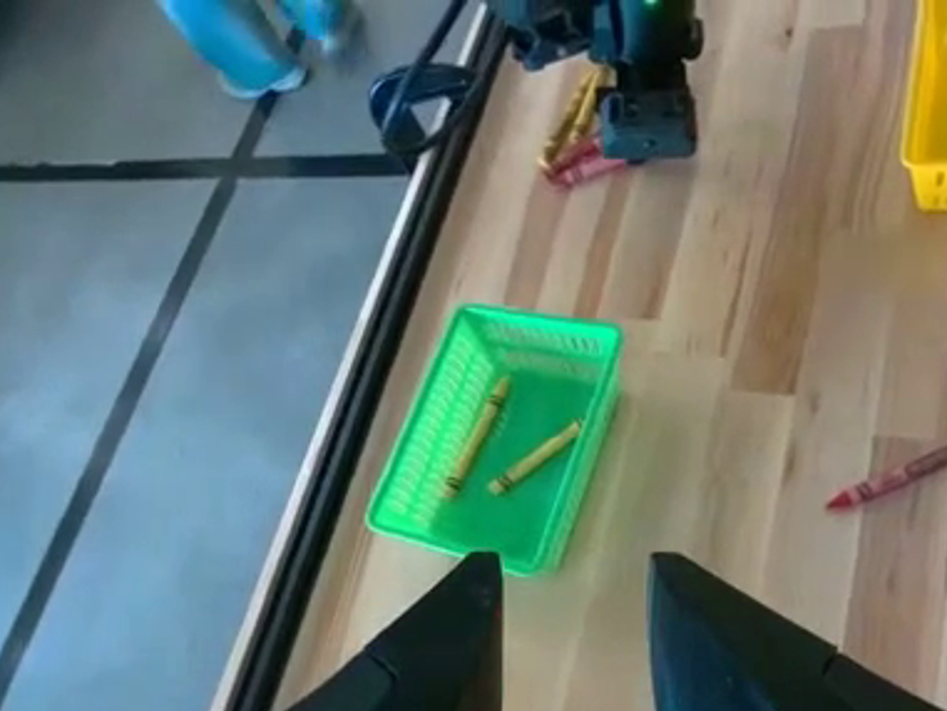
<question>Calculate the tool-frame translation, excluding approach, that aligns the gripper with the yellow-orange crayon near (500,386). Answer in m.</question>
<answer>Left: 0.017 m / down: 0.083 m</answer>
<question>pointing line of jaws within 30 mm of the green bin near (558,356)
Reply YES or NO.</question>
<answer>NO</answer>
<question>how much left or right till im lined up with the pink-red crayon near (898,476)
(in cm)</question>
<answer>Right: 19.4 cm</answer>
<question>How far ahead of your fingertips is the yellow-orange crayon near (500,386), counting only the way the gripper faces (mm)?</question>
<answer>412 mm</answer>
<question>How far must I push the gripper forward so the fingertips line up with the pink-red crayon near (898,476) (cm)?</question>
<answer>29.8 cm</answer>
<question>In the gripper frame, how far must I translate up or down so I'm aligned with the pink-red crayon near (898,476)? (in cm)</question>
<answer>Down: 10.0 cm</answer>
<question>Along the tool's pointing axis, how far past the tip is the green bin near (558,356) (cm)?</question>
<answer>39.4 cm</answer>
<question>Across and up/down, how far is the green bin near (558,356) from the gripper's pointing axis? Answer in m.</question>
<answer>Right: 0.018 m / down: 0.059 m</answer>
